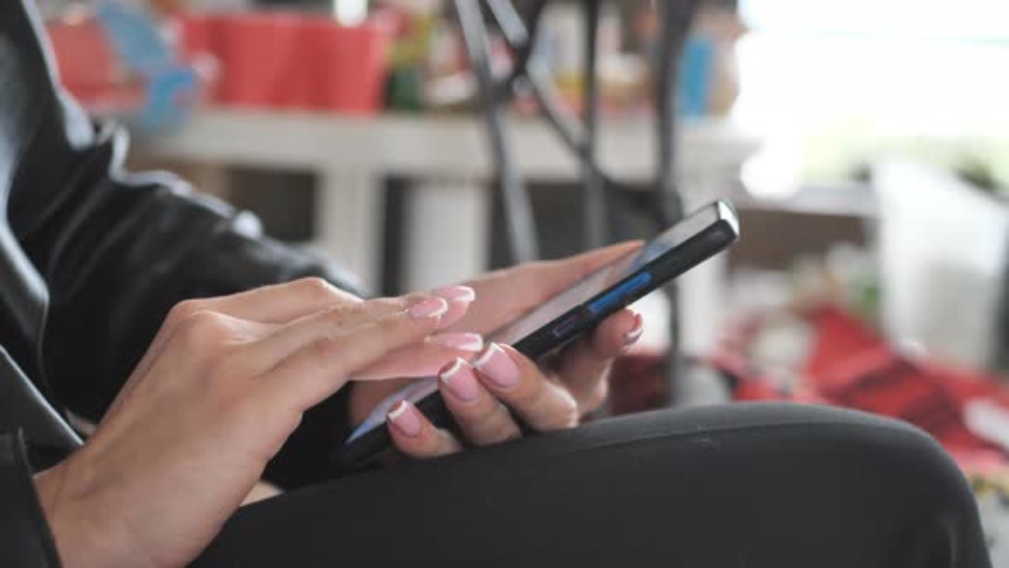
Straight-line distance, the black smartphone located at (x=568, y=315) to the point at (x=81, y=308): 253 mm.
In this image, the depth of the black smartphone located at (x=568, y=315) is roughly 623 mm.
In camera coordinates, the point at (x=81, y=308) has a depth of 793 mm.
